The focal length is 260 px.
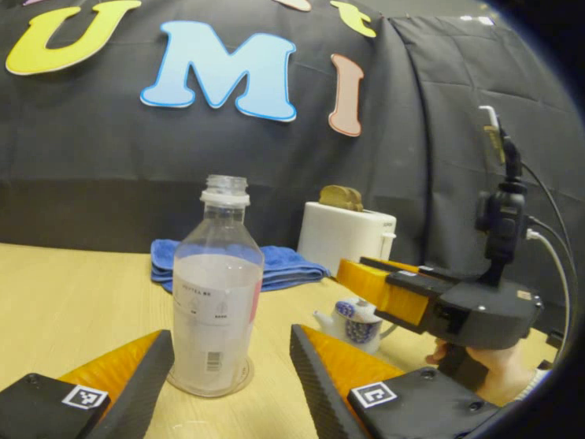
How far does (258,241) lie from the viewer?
24.36 inches

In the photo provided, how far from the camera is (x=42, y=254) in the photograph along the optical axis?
329mm

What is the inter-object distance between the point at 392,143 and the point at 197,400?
91.7 cm

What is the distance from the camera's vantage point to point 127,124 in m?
0.409

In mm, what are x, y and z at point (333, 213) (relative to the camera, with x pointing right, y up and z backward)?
(94, 14, -569)

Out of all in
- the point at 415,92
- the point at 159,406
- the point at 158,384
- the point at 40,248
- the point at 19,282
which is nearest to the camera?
the point at 158,384

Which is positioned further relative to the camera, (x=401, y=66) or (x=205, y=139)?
(x=401, y=66)

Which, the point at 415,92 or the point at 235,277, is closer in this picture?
the point at 235,277

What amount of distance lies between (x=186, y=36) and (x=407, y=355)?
0.863 metres

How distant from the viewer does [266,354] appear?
26.0 centimetres

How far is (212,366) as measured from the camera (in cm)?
15.3

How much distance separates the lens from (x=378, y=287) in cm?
21.2

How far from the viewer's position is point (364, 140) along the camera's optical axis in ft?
2.481

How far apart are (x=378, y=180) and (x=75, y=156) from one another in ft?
2.795

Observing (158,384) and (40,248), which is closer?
(158,384)

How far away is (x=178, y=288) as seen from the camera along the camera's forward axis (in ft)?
0.469

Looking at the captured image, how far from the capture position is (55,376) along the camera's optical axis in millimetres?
108

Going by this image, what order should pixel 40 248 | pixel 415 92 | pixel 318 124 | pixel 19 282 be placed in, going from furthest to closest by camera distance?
1. pixel 415 92
2. pixel 318 124
3. pixel 40 248
4. pixel 19 282

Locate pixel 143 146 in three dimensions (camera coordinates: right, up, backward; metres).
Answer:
(-0.300, 0.179, -0.435)

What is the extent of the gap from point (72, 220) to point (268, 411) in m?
0.538

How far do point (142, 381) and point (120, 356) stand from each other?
2.4 centimetres

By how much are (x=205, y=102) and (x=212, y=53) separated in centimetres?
16.7

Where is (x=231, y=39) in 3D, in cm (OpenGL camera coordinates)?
(-11.7, 54.5, -49.2)
